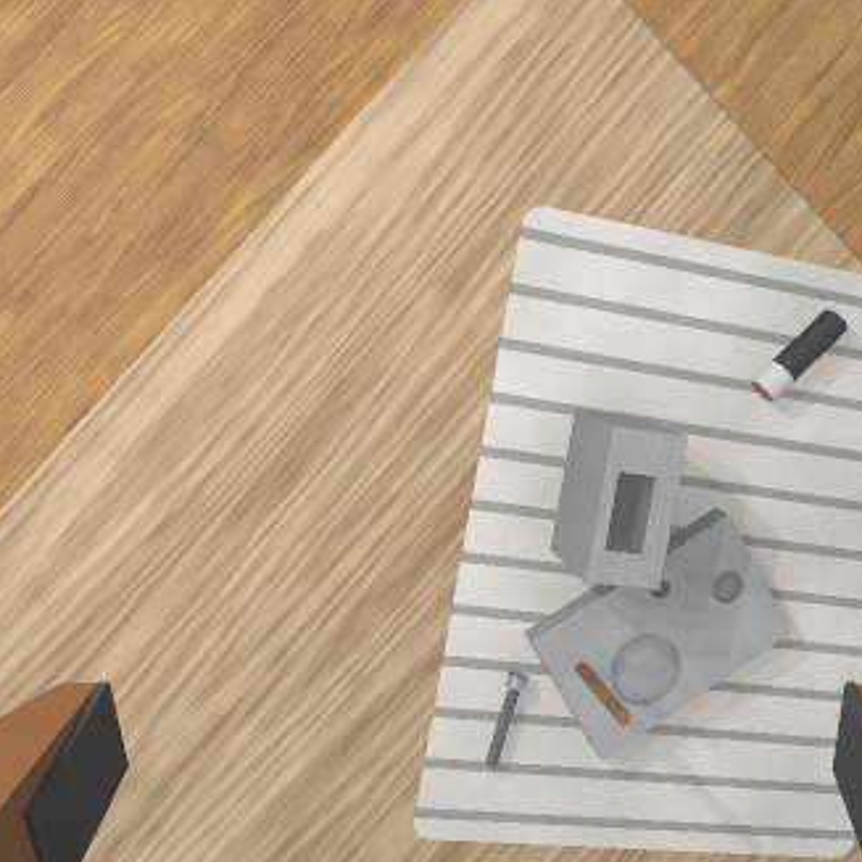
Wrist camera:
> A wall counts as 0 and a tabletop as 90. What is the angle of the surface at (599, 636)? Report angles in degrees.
90
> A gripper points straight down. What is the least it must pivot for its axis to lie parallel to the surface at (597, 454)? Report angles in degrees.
1
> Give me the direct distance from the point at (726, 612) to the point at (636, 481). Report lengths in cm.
9
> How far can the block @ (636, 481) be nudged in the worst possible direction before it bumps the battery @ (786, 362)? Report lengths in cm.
5
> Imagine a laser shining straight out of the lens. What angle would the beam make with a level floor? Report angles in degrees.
77
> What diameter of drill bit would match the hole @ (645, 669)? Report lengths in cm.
3
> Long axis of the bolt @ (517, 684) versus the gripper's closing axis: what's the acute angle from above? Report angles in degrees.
72
